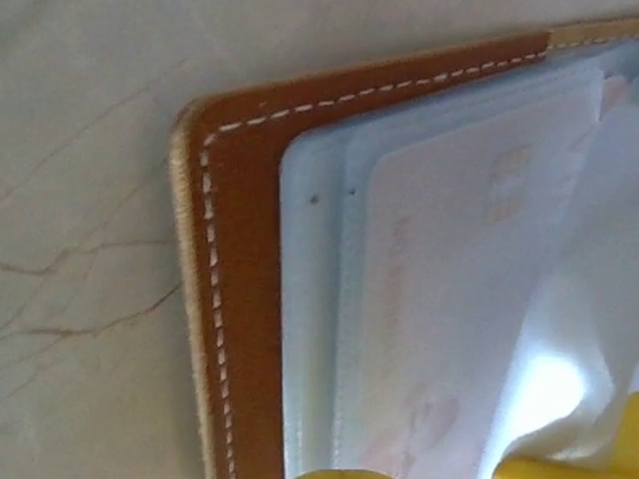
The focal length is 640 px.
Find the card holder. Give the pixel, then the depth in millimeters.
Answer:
[254,199], 77 millimeters

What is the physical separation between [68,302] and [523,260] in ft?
0.264

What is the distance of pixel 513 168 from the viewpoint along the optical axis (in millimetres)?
101

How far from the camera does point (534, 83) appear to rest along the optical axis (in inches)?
3.72

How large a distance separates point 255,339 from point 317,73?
36 mm

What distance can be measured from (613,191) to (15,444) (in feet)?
0.379

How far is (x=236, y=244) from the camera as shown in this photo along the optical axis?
0.257ft

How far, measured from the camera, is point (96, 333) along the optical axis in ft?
0.248

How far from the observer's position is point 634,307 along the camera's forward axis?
0.157 meters

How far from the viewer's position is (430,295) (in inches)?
4.02

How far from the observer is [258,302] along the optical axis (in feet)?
0.276

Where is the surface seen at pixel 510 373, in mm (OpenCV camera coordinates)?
(42, 30, 137)

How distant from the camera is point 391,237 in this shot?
0.296ft

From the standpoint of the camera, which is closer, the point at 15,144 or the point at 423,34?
the point at 15,144

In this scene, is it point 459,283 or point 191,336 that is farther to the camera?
point 459,283

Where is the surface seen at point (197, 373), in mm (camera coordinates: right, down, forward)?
(-16, 18, 83)

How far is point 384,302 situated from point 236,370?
24 mm

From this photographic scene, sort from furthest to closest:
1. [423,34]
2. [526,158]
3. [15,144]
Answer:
[526,158] > [423,34] > [15,144]
